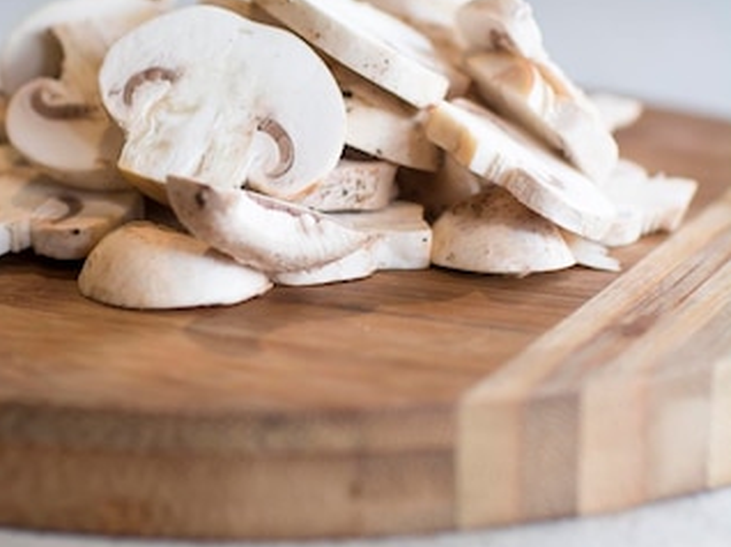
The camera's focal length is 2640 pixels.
depth of the white mushroom slice at (221, 104)
1. 4.9 centimetres
2. 50.2 centimetres
3. 10.7 centimetres
4. 23.2 centimetres
2
depth of the pile of sliced mushrooms
1. 73.9 centimetres
2. 49.8 centimetres
2
depth of pixel (162, 297)
1. 48.1 centimetres
2. 27.6 centimetres
3. 83.9 centimetres
1
depth of pixel (125, 426)
1. 12.8 centimetres
2. 23.6 centimetres
3. 43.5 centimetres
3
depth of pixel (88, 150)
1. 52.2 centimetres
2. 25.2 centimetres
1
